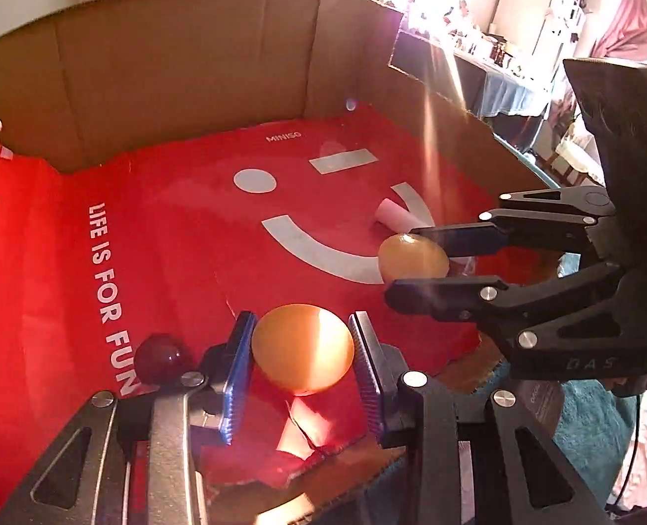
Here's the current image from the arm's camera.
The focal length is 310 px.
In this image, the depth of the spot at pixel (147,267) is roughly 152 mm.
The spot at pixel (260,121) has a depth from the camera of 261 mm.
Comparing how far the red-lined box located at (186,76) and the dark ball located at (159,358) are from the camera, the farther is the red-lined box.
Relative to the camera, the spot at pixel (89,290) sits at a depth of 132 mm.
The camera is separated from the spot at pixel (126,359) by 118 mm.
